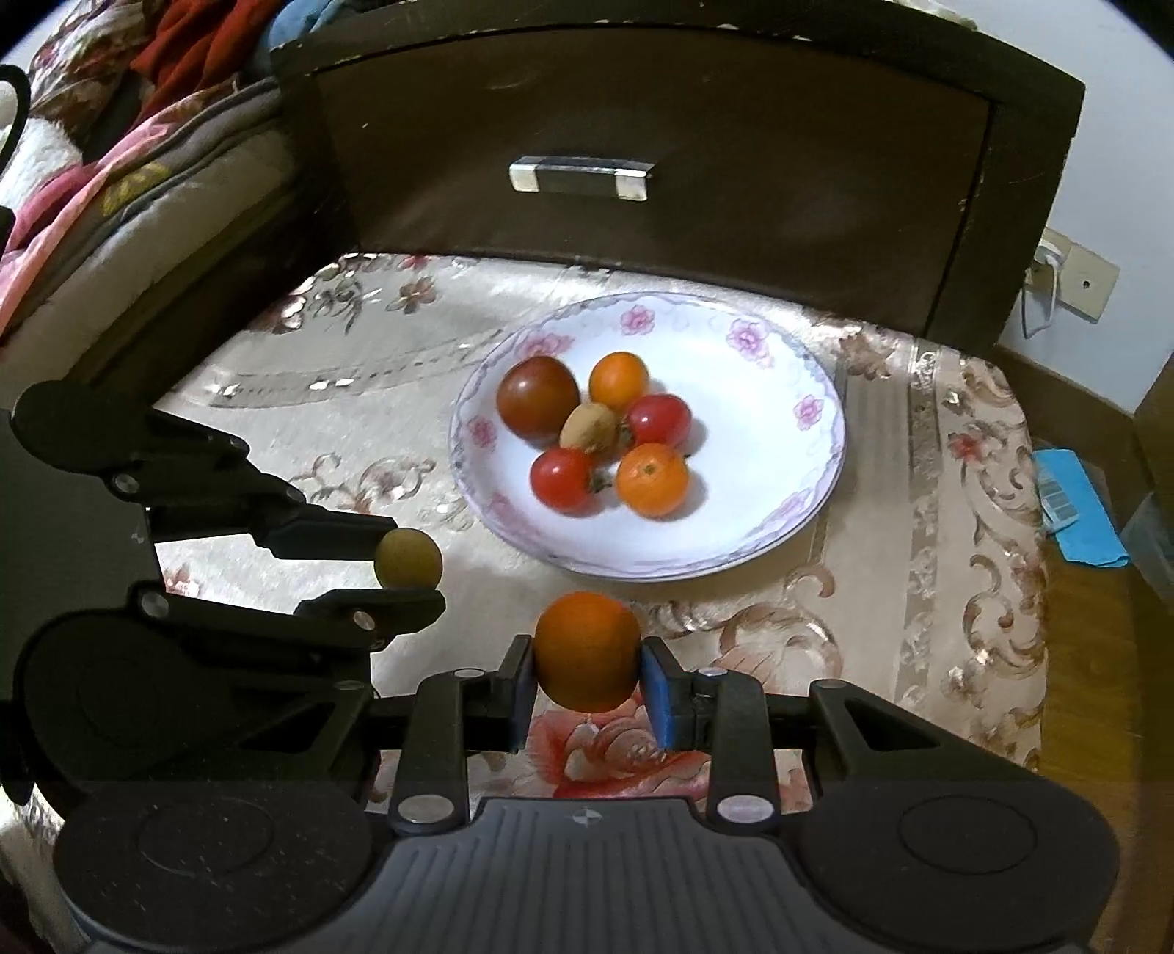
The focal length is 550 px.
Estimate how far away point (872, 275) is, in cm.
26.3
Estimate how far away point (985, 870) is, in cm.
3.7
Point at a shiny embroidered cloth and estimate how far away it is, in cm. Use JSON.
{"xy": [910, 591], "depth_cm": 20.6}
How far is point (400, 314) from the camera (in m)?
0.35
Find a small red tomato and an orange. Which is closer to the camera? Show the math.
Small red tomato: at (658, 419), depth ≈ 23.6 cm
Orange: at (585, 637), depth ≈ 12.5 cm
Comparison: 12.5 < 23.6
Closer to the camera: orange
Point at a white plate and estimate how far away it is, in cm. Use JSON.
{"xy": [768, 415], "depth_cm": 25.4}
